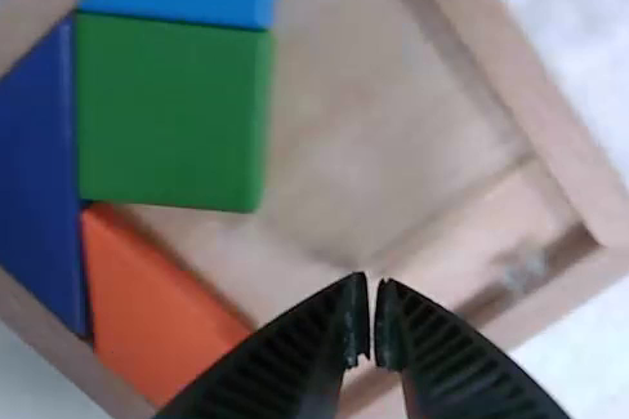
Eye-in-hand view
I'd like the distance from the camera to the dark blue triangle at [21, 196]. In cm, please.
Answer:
11.5 centimeters
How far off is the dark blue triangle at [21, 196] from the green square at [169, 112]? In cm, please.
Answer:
3.5 centimeters
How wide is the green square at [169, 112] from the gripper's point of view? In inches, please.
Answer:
1.4 inches
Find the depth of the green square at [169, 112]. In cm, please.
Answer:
11.1 centimeters
